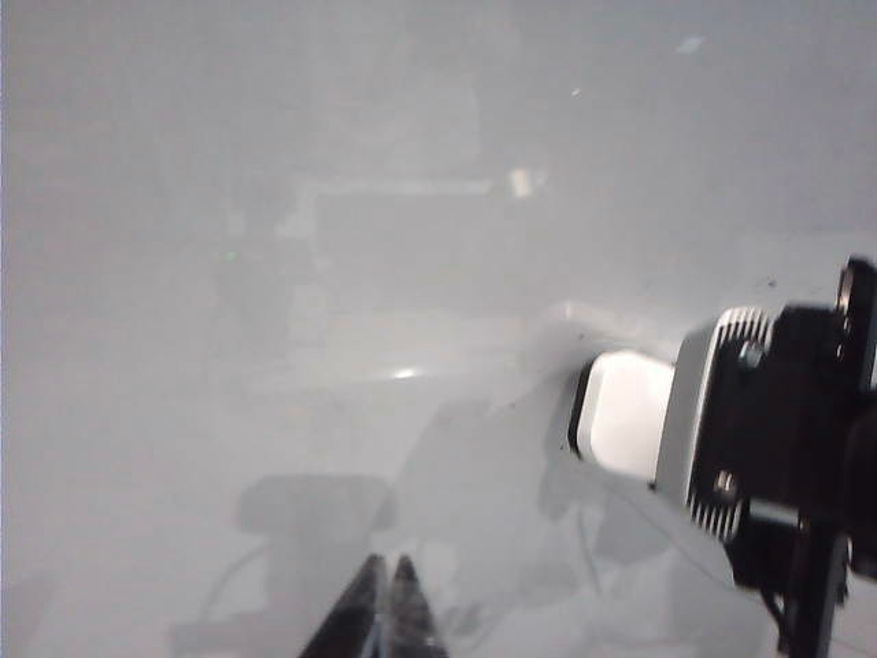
Q: tcp to the whiteboard eraser near (629, 413) along the approach axis, how far
A rough figure will do.
A: Around 243 mm to go.
Q: What's the sideways correction so the jaws line up with the whiteboard eraser near (629, 413)? A rough figure will do.
A: 116 mm to the right, more or less.
